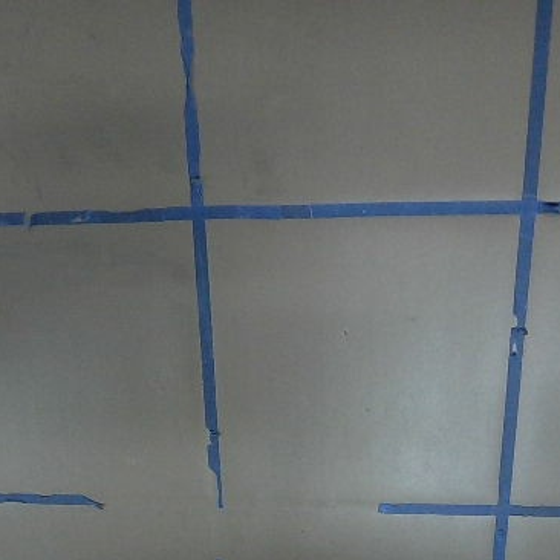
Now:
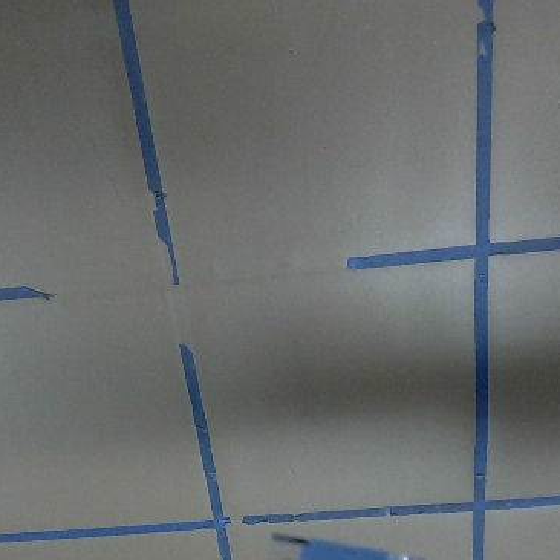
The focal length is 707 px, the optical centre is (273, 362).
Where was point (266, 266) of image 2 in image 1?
[304, 503]
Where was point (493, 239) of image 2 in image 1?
[513, 502]
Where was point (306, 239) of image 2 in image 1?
[343, 484]
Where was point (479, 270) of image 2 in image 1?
[499, 526]
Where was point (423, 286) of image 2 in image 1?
[446, 535]
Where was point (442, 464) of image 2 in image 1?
out of view
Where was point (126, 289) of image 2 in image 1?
[173, 508]
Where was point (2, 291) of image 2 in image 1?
[60, 497]
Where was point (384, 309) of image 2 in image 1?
[409, 551]
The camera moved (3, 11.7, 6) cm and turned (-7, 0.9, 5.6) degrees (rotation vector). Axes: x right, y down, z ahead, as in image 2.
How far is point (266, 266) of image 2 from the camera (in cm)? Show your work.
In image 1: (304, 503)
Lens distortion: small
Without the rotation = (304, 503) rotated by (7, -0.9, -5.6) degrees = (302, 412)
Parallax in y = 412 - 266 = 146 px
Pixels from centre = 412 - 362 = 50 px
Depth = (focal length * move down - pixels from centre * move ahead) / parallax = (707 * 11.7 - 50 * 6) / 146 = (8271.9 - 300) / 146 = 7971.9 / 146 = 54.6 cm
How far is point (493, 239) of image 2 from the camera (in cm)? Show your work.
In image 1: (513, 502)
Lens distortion: small
Without the rotation = (513, 502) rotated by (7, -0.9, -5.6) degrees = (505, 391)
Parallax in y = 391 - 239 = 152 px
Pixels from centre = 391 - 362 = 29 px
Depth = (focal length * move down - pixels from centre * move ahead) / parallax = (707 * 11.7 - 29 * 6) / 152 = (8271.9 - 174) / 152 = 8097.9 / 152 = 53.3 cm
